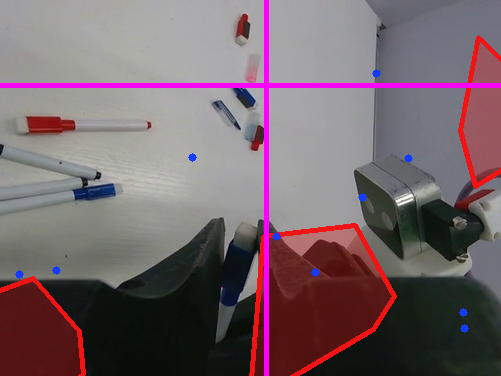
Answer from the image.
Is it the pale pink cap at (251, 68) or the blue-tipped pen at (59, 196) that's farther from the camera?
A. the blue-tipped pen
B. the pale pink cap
B

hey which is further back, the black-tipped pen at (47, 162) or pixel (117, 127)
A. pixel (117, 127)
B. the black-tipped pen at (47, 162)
A

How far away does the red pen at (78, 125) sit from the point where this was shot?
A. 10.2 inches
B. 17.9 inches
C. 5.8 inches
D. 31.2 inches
A

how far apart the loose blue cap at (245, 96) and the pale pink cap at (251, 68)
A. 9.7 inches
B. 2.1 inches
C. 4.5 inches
B

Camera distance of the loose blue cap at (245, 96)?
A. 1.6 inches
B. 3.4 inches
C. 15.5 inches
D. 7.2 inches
C

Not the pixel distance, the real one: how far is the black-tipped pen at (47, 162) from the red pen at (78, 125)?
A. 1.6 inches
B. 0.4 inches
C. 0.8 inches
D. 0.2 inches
A

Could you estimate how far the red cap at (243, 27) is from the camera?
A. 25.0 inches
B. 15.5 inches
B

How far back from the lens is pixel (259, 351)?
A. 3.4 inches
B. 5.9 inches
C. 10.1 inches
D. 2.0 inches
B

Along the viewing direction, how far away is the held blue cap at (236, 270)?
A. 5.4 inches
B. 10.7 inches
A

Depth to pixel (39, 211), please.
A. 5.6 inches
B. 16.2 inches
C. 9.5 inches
C

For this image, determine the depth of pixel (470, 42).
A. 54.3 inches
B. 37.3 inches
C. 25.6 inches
C

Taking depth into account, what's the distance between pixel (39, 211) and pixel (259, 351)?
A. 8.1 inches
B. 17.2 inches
A

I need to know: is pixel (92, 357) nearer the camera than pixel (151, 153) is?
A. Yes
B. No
A

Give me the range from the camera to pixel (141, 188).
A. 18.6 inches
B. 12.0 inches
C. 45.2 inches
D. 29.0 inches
B

